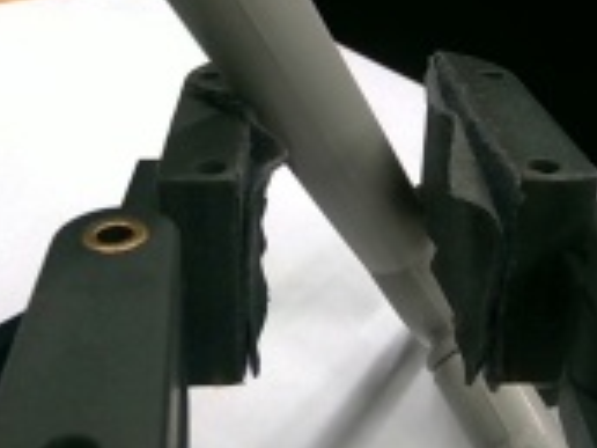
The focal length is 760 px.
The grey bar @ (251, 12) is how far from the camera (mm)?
It's 94 mm away.
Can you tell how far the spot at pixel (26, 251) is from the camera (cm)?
Its depth is about 30.6 cm.
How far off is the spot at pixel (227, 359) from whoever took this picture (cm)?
That's 8.9 cm.
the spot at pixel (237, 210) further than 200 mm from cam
nope
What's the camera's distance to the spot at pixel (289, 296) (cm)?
The camera is 32.9 cm from the spot at pixel (289, 296).
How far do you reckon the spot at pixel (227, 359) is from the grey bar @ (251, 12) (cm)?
~4.3 cm
